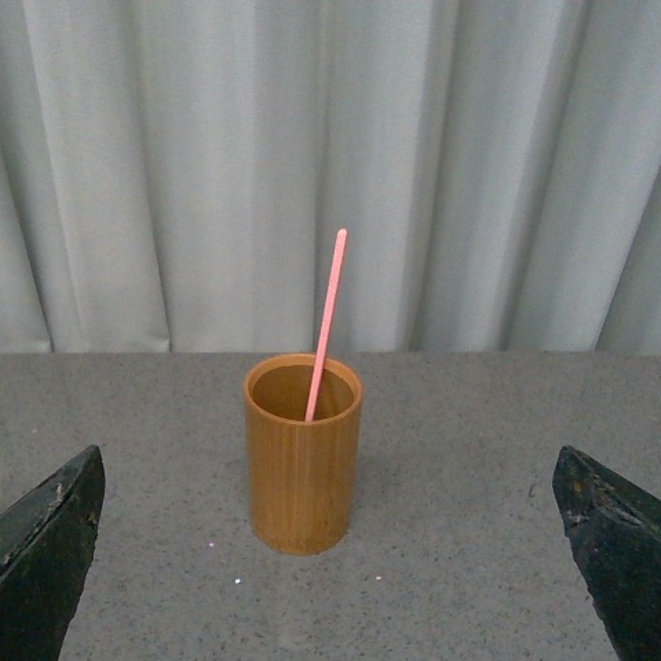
Tip to tip, the holder measures about 0.149 metres.
The physical width of the holder comes out to 0.075 metres.
The camera sees the chopstick at a depth of 0.399 metres.
